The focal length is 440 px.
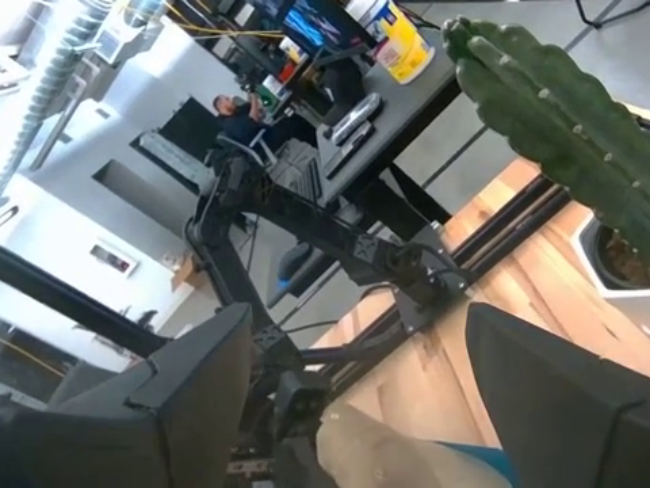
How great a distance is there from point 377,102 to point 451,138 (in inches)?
82.68

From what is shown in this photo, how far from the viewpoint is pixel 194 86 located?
537.3 cm

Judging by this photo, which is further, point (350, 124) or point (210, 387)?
point (350, 124)

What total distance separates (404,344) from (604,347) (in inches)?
12.35

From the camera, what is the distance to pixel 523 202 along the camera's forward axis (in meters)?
0.686

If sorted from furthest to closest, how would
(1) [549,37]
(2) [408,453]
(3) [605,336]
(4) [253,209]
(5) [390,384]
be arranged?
(1) [549,37], (5) [390,384], (4) [253,209], (3) [605,336], (2) [408,453]

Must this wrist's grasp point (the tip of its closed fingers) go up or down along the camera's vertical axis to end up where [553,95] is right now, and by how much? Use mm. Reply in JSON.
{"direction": "up", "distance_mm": 114}

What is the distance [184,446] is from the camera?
65 mm

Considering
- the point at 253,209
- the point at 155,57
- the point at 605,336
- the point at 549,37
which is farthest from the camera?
the point at 155,57

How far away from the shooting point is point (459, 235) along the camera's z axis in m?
0.784

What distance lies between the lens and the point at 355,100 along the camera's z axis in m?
1.284

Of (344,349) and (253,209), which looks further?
(344,349)

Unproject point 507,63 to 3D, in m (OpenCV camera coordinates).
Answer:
(0.116, -0.116, 0.281)

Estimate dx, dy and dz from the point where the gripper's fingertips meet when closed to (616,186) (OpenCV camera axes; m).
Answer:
(0.195, -0.060, 0.199)

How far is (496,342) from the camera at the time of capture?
0.092 m

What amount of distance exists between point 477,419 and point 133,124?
5699 millimetres

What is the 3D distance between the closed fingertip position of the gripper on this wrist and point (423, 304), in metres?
0.624

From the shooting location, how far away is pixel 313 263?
3.594 ft

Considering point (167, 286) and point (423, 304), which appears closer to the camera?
point (423, 304)

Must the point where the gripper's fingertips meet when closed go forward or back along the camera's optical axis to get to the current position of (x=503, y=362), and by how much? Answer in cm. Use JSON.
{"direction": "back", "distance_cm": 2.0}

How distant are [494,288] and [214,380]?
2.084ft

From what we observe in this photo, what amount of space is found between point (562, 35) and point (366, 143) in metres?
2.414

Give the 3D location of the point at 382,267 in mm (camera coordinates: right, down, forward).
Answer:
(84, 35, 644)

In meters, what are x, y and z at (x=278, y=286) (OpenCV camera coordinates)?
(-0.122, 0.111, 1.146)

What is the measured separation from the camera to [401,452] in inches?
15.24

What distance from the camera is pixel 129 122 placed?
17.529 feet

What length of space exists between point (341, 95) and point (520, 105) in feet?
3.500
